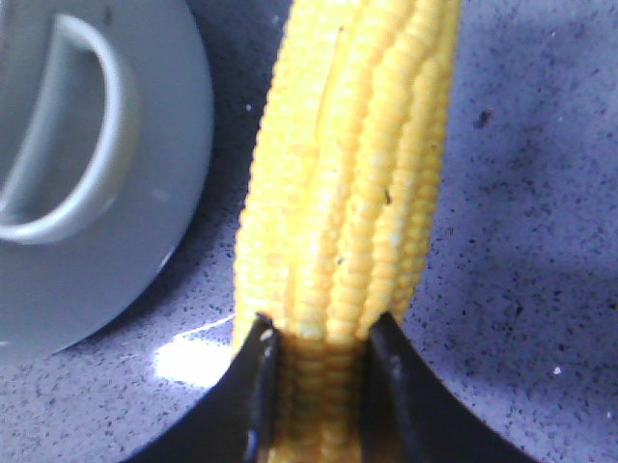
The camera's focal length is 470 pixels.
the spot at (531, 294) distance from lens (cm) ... 20.1
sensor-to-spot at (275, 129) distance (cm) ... 10.6
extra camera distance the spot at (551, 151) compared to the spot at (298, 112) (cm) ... 10.5
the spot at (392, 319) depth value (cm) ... 9.8
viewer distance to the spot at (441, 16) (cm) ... 10.2
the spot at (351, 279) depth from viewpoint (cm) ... 9.8
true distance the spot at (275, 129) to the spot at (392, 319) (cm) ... 4.9
